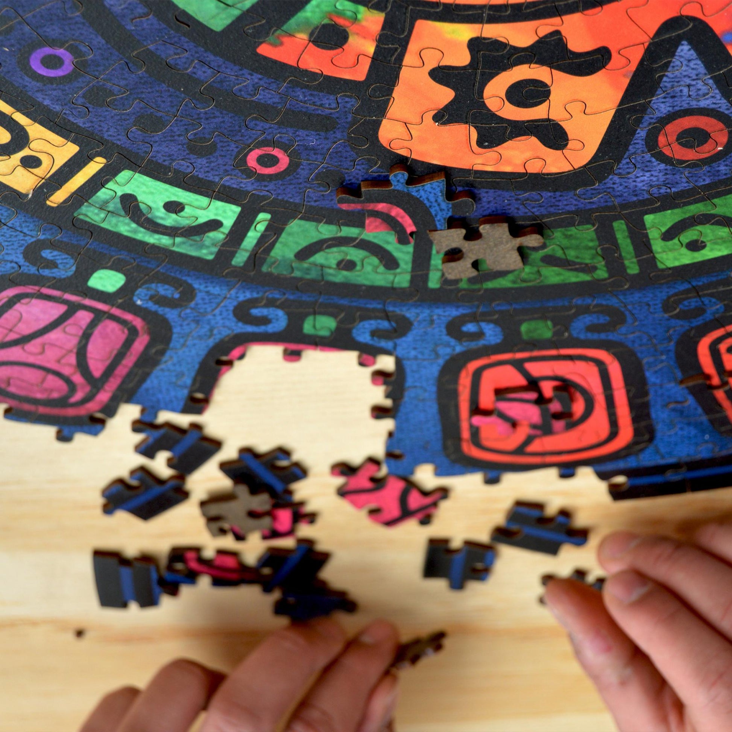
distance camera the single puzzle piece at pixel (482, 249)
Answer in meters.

Somewhere near 0.271 m.

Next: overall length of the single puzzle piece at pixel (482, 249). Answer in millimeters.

28 mm, roughly.

